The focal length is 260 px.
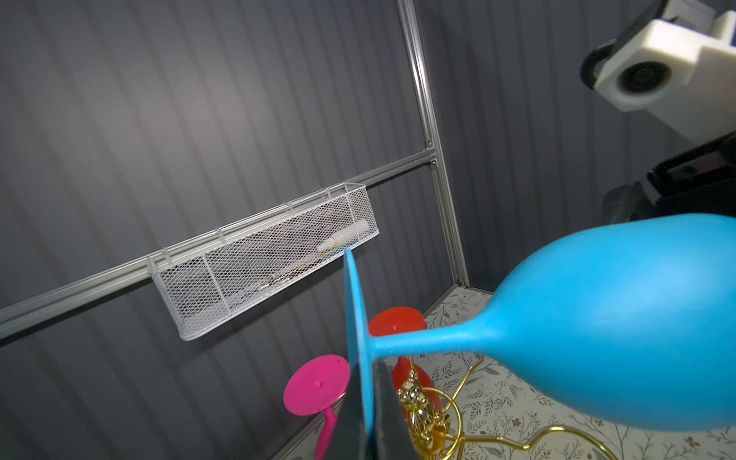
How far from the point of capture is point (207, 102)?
474mm

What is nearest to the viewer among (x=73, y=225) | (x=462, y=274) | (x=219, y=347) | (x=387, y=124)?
(x=73, y=225)

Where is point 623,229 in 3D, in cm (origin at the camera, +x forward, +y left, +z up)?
(10.5, -10.4, 0.0)

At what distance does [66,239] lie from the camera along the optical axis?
0.380 m

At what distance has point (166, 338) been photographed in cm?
45.8

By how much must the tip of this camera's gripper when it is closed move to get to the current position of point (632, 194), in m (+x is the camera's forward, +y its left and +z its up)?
(0.093, -0.192, 0.075)

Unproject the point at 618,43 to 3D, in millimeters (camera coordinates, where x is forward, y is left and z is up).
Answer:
(158, -154, 108)

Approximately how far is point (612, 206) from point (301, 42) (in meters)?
0.633

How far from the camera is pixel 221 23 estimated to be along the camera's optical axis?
1.579 feet

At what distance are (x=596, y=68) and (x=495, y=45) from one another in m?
0.562

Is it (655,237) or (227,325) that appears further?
(227,325)

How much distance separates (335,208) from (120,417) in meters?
0.484

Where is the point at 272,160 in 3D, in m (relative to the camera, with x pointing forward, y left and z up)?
(0.552, 0.205, 0.141)

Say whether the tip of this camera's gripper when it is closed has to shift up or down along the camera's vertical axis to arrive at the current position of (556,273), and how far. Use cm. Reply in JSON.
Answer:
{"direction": "up", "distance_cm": 3.5}

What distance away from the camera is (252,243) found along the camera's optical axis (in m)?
0.419

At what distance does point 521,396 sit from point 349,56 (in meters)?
0.819

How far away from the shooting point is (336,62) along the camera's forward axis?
0.636 metres

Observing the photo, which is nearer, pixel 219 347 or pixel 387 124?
pixel 219 347

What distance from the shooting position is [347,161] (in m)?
0.667

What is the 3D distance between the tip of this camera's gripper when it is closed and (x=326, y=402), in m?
0.208

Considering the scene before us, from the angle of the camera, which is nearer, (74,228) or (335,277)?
(74,228)

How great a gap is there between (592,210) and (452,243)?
1.340 ft

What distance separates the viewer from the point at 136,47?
0.413 m

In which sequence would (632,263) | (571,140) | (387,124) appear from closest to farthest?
(632,263) → (571,140) → (387,124)

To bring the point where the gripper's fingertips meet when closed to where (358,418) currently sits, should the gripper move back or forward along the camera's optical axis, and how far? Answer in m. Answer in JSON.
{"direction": "back", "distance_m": 0.027}

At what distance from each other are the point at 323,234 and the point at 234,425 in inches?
16.20

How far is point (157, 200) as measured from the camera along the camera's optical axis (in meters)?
0.440
